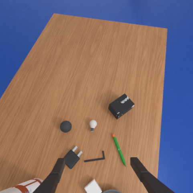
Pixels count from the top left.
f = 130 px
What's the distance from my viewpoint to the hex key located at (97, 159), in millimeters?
Depth: 393 mm.
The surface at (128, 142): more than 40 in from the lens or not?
Nope.
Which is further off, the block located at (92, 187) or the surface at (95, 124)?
My answer is the surface at (95, 124).
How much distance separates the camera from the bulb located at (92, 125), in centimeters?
Around 41.9 cm.
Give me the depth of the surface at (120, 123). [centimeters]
Maybe 44.4 cm.
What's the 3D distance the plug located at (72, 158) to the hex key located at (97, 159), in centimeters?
Somewhere around 7.8 cm.
